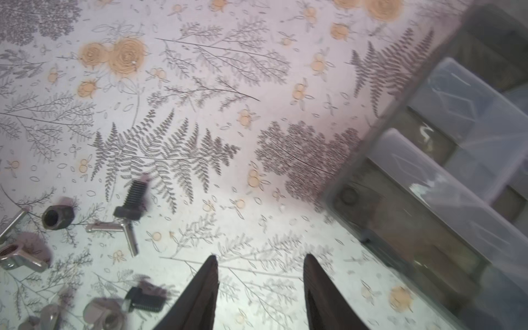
What is the current distance between the fingertips and the grey organiser box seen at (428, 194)? Reply in plain English.
About 15.1 cm from the grey organiser box.

What is the current distance between the fingertips and the black hex nut seen at (57, 216)? Reply in plain English.
About 22.9 cm from the black hex nut seen at (57, 216).

What is the current distance between the fingertips and the black bolt seen at (129, 211)? Reply in plain English.
About 14.3 cm from the black bolt seen at (129, 211).

